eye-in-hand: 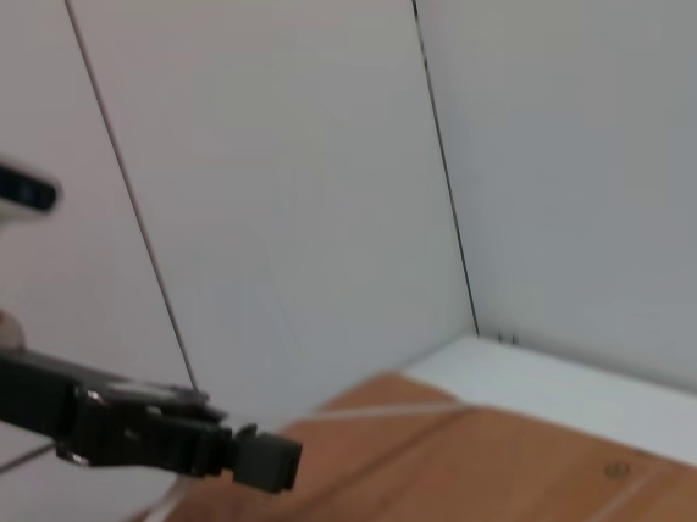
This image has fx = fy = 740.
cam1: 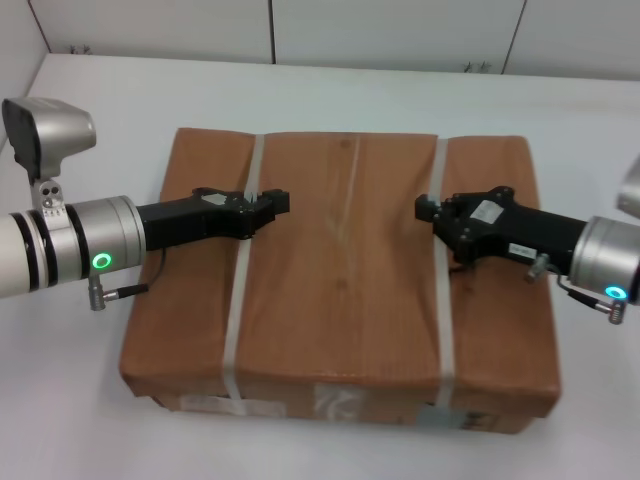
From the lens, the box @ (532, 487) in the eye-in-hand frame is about 675 mm away.
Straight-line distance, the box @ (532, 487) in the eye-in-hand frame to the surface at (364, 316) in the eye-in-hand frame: 342 mm.
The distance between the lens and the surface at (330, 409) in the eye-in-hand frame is 916 mm.
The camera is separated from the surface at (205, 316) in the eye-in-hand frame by 822 mm.
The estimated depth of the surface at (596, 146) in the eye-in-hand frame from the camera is 802 mm.
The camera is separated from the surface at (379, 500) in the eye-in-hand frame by 709 mm.
